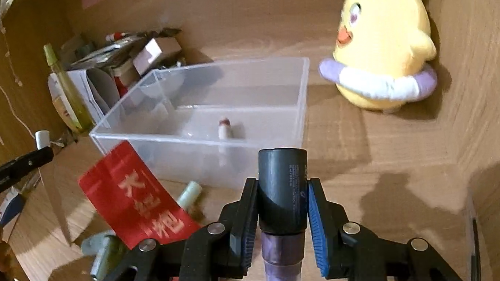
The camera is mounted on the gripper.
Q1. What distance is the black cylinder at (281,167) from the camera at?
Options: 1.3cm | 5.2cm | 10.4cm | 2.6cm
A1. 10.4cm

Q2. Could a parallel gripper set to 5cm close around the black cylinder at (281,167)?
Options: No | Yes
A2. Yes

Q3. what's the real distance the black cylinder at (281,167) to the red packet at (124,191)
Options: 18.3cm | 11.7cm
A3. 11.7cm

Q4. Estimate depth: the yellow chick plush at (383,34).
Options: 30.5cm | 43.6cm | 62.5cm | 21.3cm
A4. 21.3cm

